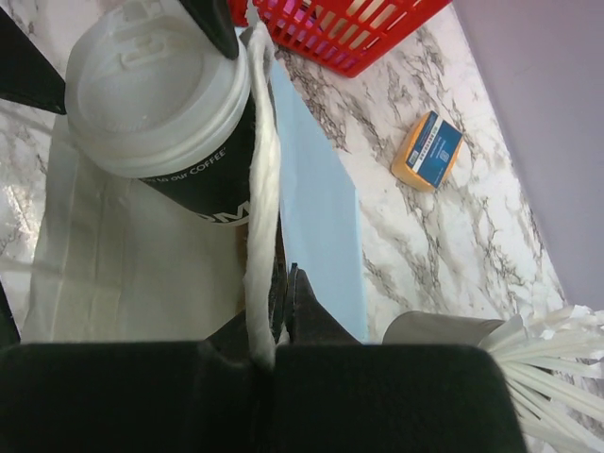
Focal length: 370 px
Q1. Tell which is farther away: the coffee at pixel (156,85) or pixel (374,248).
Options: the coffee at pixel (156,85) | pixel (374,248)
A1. pixel (374,248)

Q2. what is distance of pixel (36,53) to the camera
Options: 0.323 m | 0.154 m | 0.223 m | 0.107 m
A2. 0.154 m

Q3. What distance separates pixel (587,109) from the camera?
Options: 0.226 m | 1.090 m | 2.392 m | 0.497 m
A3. 0.497 m

